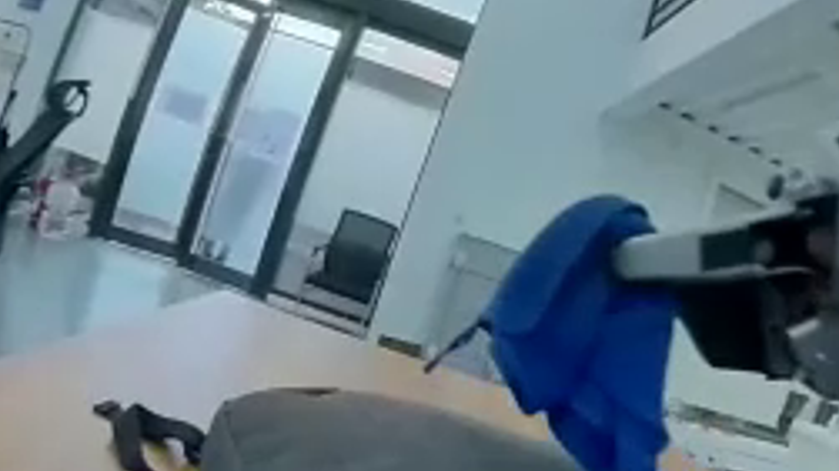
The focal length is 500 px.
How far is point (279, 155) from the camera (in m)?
4.001
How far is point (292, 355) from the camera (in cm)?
76.3
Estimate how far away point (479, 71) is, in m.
3.880
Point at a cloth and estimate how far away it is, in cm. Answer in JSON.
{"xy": [589, 335], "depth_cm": 27.7}
